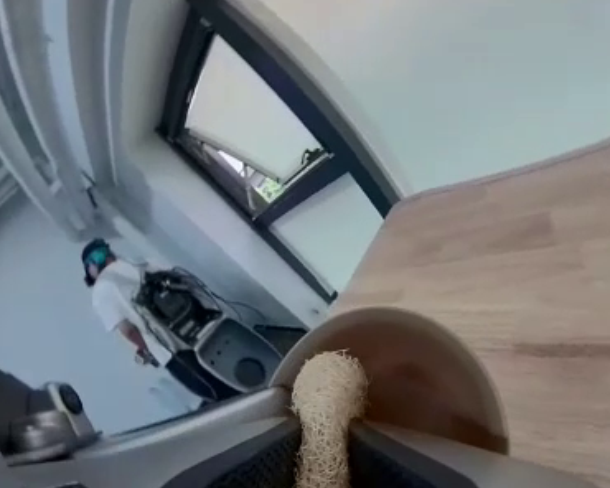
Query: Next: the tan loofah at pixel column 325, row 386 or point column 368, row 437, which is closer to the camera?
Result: Point column 368, row 437.
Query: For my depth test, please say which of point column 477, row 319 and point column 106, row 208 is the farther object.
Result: Point column 106, row 208.
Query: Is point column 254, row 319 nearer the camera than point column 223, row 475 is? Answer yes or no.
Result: No.
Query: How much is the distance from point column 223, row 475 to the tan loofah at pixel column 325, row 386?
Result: 2.2 inches.
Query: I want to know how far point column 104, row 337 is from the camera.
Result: 66.3 inches.
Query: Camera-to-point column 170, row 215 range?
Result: 61.4 inches.
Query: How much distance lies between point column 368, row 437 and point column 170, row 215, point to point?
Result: 69.2 inches.
